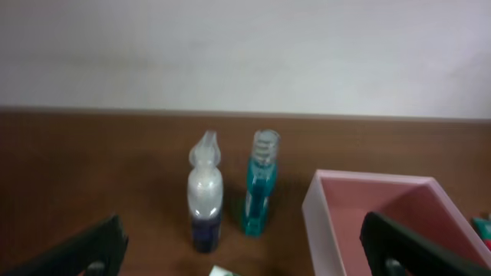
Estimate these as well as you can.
### How far must the fingertips go to be at the mouthwash bottle at column 261, row 171 in cm? Just the number.
22.4

